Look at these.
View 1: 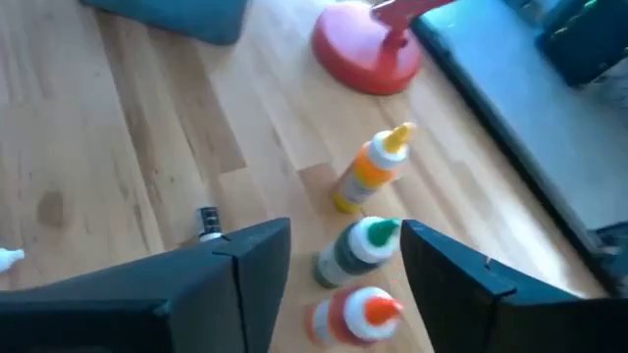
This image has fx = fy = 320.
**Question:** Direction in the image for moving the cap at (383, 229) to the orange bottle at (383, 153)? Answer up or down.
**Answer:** Up.

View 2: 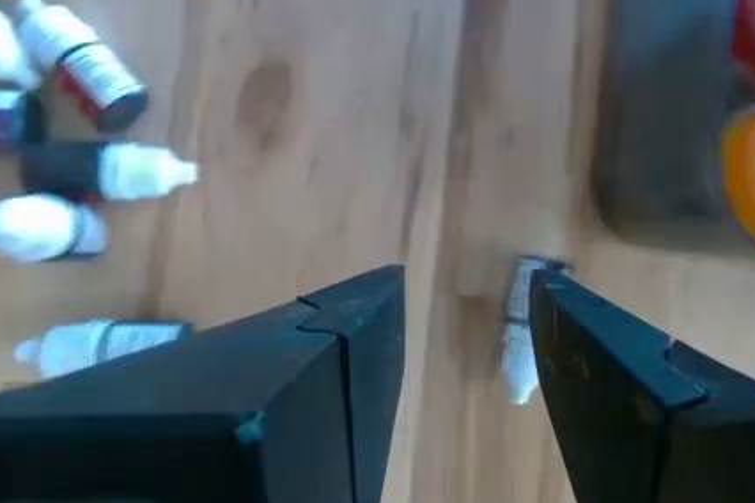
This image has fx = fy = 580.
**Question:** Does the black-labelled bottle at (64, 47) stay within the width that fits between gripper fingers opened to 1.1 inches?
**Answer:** Yes.

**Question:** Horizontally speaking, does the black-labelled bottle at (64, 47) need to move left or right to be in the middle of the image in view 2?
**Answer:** Right.

